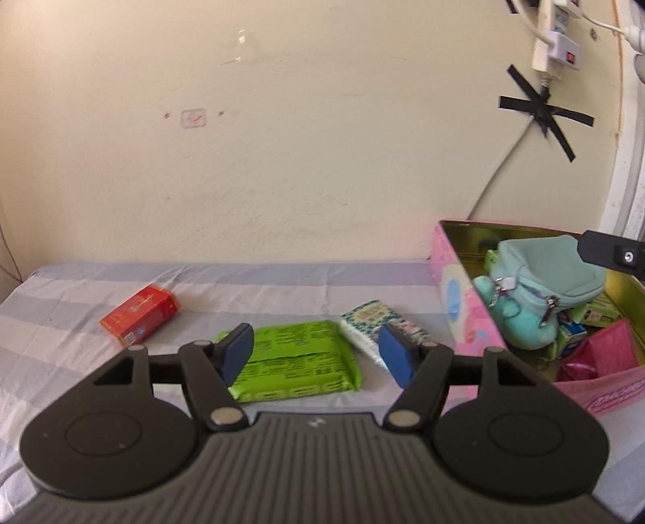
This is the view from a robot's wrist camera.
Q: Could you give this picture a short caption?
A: Gripper over small items on striped fabric
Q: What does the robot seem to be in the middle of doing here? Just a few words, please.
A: Sorting small items with a box
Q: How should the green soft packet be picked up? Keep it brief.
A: Gently, without squeezing too hard
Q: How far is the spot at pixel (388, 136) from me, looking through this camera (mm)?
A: 356 millimeters, roughly.
